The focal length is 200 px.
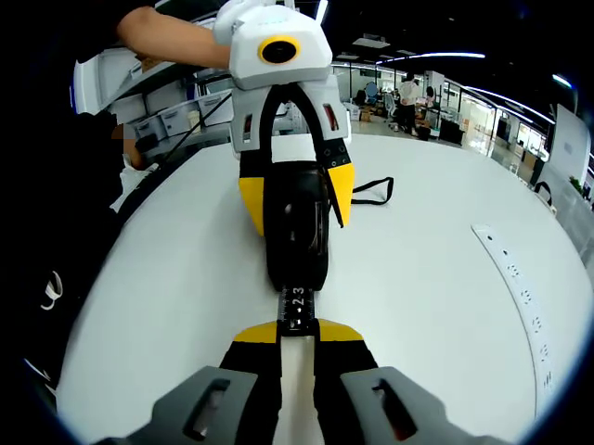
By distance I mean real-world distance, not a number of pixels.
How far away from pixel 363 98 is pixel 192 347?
20.055ft

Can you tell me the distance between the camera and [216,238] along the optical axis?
211 mm

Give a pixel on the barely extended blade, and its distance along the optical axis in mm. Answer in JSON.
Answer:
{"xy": [297, 299], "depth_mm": 123}

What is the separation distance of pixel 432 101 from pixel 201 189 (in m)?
5.406

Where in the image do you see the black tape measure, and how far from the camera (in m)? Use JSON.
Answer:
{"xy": [294, 223], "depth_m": 0.125}

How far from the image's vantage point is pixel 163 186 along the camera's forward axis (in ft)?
1.152

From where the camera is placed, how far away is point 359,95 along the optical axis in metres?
4.494

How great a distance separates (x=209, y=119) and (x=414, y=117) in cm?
403.3

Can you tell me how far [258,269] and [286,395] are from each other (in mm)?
113

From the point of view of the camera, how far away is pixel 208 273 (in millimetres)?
173

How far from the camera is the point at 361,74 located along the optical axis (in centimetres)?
416.1

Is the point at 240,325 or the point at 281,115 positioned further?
the point at 281,115

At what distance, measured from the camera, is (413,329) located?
0.118 m

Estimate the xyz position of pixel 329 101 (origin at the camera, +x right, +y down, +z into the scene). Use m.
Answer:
(0.024, -0.103, 0.134)

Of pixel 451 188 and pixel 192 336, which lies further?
pixel 451 188

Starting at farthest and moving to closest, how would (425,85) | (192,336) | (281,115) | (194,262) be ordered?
(425,85) → (281,115) → (194,262) → (192,336)

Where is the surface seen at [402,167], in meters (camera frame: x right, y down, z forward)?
(0.203, -0.122, 0.338)

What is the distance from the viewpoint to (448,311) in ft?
0.401

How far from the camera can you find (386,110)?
156.66 inches
